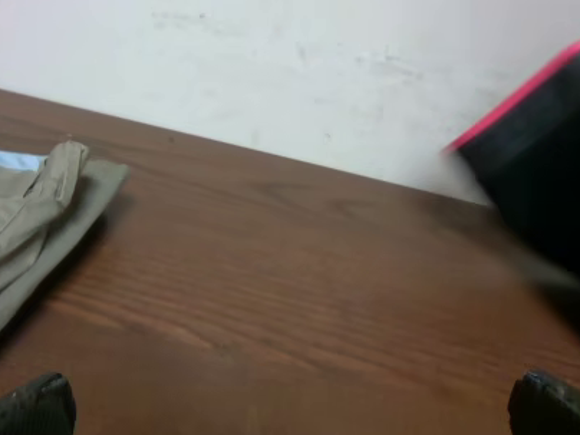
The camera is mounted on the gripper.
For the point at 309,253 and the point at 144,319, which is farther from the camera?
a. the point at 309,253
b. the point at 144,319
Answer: a. the point at 309,253
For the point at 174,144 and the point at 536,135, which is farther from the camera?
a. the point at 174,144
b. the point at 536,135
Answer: a. the point at 174,144
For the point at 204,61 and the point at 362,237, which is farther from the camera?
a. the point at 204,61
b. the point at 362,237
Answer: a. the point at 204,61
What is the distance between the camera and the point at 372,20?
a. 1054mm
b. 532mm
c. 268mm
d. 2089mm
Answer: b. 532mm
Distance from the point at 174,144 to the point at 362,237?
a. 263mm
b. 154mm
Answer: a. 263mm
